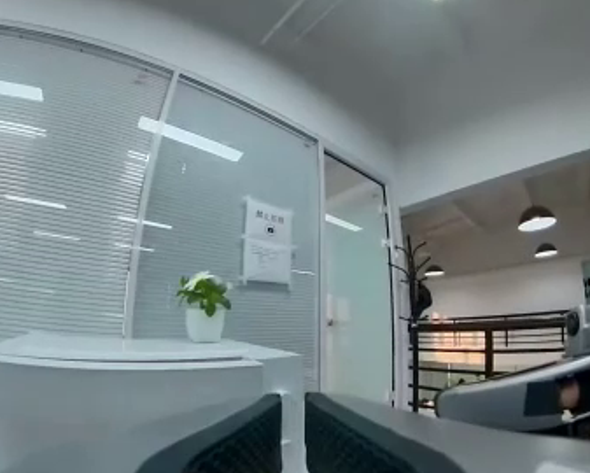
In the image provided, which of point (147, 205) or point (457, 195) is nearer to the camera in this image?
point (147, 205)

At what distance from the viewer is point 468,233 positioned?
11.258ft

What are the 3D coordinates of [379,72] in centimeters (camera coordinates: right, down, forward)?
(86.2, -173.3, 250.0)

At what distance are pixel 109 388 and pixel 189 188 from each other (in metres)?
1.193

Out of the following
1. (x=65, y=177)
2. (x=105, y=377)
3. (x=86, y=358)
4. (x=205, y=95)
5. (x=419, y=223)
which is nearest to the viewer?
(x=105, y=377)

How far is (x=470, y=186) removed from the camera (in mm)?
2068

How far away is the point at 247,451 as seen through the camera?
0.075 m

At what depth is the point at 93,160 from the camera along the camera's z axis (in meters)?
1.014

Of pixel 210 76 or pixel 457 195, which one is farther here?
pixel 457 195

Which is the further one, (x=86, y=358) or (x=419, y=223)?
(x=419, y=223)

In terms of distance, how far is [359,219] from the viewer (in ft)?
7.310

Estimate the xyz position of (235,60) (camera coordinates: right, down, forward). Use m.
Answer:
(-0.420, -1.260, 1.702)

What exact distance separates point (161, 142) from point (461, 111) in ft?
8.532

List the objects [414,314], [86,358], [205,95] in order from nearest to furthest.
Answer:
[86,358], [205,95], [414,314]

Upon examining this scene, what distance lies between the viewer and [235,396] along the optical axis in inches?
11.90

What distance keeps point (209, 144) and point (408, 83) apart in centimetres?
239.0

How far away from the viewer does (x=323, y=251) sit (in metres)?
1.777

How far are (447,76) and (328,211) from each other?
207.1 centimetres

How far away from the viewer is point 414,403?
1.896 m

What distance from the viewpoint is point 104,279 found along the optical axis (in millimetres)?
942

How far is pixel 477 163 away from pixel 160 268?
2525 mm

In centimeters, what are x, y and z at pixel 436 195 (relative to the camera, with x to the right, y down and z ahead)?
(133.0, -41.0, 230.8)
